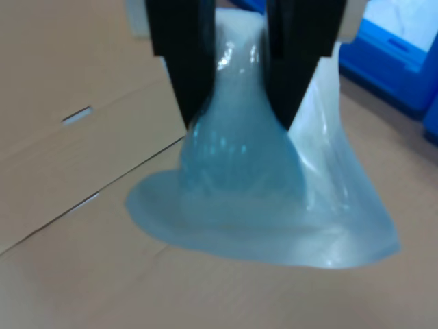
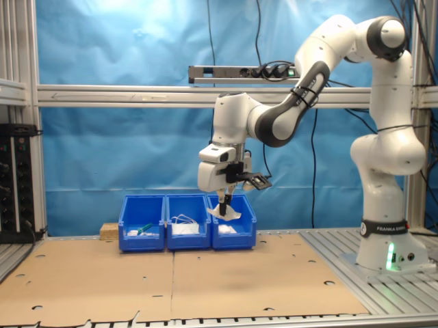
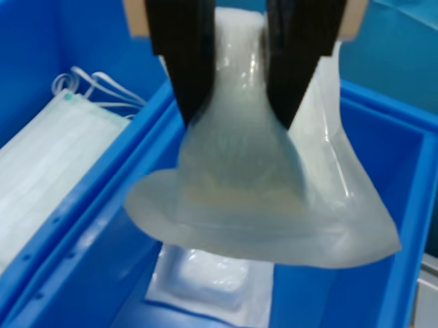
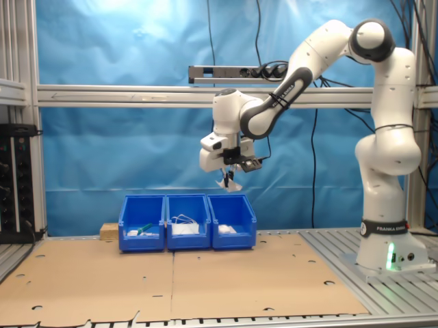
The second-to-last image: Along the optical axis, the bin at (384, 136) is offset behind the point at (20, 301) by 0.096 m.
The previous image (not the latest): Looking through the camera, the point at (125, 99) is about 0.357 m away.
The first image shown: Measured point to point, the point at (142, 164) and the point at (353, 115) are 0.201 m apart.
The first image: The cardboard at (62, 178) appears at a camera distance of 0.344 m.
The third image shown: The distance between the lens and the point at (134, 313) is 0.282 m.
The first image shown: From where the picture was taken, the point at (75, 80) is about 0.416 m away.
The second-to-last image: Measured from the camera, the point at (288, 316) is 0.294 m away.
